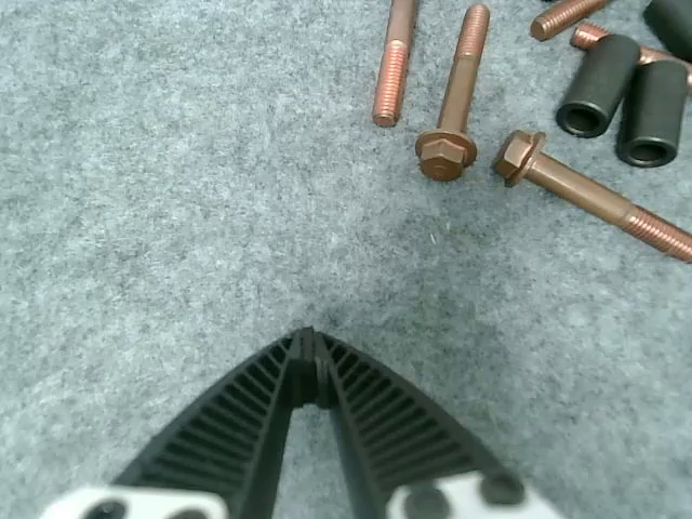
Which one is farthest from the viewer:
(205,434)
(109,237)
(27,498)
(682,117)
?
(682,117)

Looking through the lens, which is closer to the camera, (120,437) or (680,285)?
(120,437)

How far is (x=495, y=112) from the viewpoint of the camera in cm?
18.2

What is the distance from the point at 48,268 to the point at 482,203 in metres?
0.15

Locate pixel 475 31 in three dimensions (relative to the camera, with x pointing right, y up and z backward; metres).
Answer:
(0.049, 0.085, -0.183)

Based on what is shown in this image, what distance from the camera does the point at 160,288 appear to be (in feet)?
0.52

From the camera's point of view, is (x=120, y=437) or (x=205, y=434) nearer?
(x=205, y=434)

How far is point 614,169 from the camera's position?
0.583 ft

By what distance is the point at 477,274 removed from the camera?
0.540 feet

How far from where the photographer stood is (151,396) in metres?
0.15

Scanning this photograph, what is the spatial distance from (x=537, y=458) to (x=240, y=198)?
0.416 ft

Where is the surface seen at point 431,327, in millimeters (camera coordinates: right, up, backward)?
(29, -22, -159)

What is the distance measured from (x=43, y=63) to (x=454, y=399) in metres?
0.19

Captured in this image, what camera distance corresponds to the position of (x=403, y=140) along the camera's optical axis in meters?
0.18

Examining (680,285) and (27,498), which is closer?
(27,498)

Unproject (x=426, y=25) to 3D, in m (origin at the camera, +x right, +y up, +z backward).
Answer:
(0.033, 0.092, -0.193)

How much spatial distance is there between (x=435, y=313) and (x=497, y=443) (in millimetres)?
44

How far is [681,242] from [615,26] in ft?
0.31

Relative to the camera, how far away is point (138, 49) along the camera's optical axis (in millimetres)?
185

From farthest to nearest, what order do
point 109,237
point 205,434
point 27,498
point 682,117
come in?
point 682,117 > point 109,237 > point 27,498 > point 205,434

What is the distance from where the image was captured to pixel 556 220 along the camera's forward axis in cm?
17.1

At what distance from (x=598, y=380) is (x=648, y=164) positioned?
77mm

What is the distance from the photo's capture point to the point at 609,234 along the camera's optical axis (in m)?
0.17
